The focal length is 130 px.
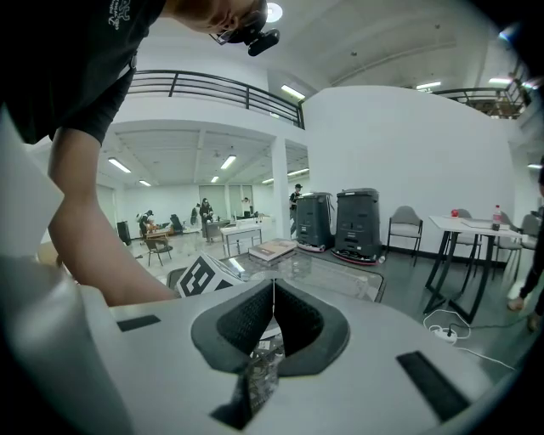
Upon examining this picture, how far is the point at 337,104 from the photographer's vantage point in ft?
6.72

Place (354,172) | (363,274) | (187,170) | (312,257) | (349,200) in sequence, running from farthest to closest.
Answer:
(187,170)
(354,172)
(349,200)
(312,257)
(363,274)

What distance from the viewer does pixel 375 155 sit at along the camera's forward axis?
174.5cm

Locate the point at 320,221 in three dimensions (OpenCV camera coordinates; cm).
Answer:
(80.2, 7.4, 211.4)

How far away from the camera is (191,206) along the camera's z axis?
5.33 meters

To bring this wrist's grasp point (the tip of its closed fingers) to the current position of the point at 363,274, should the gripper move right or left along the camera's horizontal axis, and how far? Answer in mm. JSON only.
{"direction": "right", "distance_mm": 325}

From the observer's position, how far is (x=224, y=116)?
5.838 ft

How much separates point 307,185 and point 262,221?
2582 millimetres

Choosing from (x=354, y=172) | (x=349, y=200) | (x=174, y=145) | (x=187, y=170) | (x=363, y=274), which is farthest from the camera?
(x=187, y=170)

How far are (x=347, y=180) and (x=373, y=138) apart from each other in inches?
36.31

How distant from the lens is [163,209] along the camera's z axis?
15.405 feet

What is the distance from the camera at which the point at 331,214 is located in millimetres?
2280

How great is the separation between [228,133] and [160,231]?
461.0cm

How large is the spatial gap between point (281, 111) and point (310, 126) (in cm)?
80.5

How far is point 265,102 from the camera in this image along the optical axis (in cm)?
239.2

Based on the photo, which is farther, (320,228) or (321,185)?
(321,185)

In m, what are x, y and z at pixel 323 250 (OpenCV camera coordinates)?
(0.869, 0.572, 2.096)

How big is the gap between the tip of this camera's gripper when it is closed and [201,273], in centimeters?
9.0

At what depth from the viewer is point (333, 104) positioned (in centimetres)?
211.1

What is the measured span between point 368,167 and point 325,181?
919 millimetres

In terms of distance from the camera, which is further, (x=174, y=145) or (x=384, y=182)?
(x=174, y=145)

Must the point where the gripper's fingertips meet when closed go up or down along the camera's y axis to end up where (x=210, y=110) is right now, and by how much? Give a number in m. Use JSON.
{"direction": "up", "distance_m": 1.813}

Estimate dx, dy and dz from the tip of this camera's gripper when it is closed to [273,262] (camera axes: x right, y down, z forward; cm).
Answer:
(0.9, 16.2, 48.8)

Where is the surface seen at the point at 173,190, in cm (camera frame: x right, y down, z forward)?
(-439.4, -116.8, 484.3)

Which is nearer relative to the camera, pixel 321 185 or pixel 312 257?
pixel 312 257

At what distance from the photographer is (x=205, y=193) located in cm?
503.6

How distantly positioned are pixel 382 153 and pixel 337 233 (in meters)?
1.57
